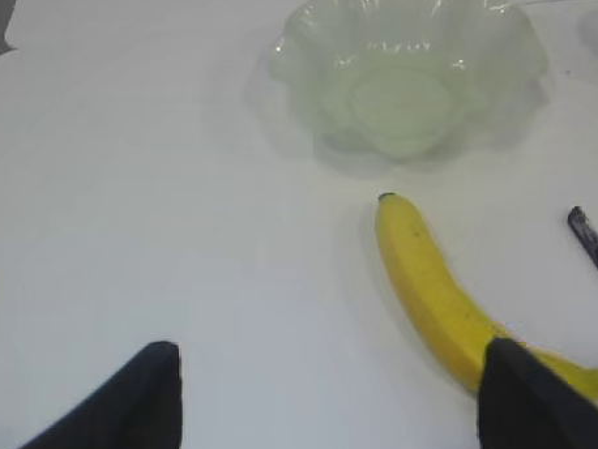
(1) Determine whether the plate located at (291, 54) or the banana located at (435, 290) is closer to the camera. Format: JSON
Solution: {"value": "banana"}
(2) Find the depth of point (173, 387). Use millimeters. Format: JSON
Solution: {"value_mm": 114}
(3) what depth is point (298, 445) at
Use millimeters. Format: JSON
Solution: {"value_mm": 383}
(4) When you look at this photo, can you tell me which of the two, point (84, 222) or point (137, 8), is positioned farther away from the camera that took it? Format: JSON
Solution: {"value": "point (137, 8)"}
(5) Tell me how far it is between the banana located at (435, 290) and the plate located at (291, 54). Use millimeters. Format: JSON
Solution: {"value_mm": 258}
